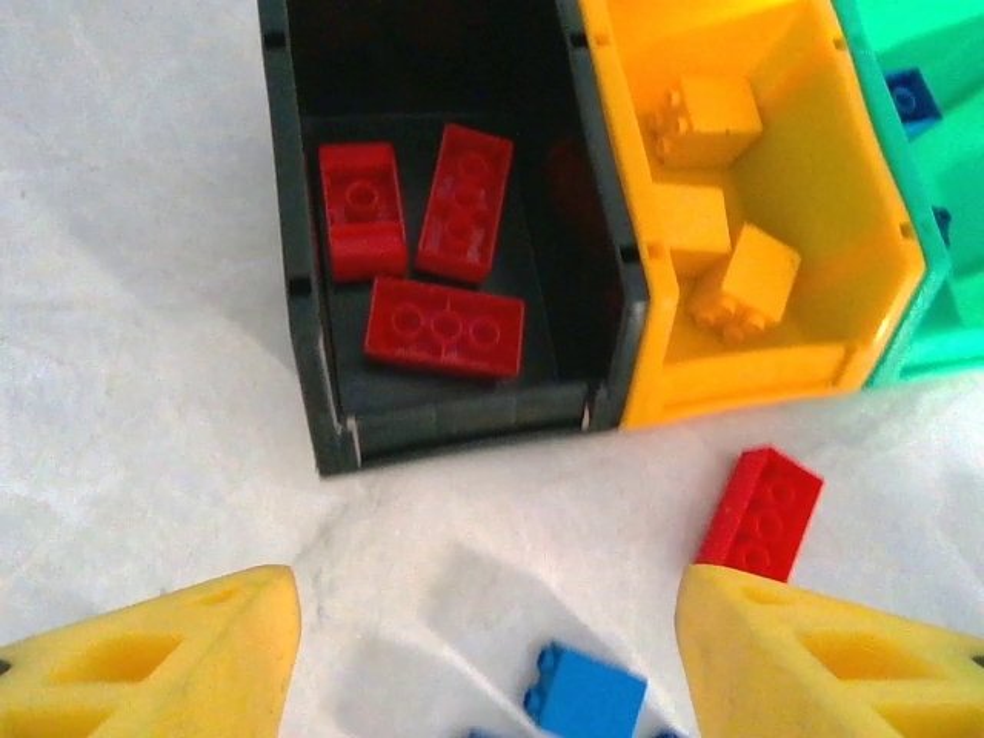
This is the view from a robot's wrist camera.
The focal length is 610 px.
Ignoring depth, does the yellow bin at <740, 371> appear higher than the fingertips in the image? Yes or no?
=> Yes.
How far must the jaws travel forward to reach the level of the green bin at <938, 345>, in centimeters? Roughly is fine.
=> About 18 centimeters.
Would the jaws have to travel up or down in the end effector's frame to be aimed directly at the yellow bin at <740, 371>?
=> Down.
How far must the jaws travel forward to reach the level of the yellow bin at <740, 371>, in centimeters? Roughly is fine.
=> About 16 centimeters.
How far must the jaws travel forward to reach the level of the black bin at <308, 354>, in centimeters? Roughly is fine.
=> About 10 centimeters.
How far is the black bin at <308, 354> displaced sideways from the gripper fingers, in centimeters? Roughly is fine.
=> 5 centimeters left.
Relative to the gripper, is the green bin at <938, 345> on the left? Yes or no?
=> No.
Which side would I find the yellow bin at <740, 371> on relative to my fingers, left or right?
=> Right.
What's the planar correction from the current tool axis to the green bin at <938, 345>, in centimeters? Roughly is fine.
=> 21 centimeters right, then 4 centimeters down.
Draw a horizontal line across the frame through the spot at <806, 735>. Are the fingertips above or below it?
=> Above.
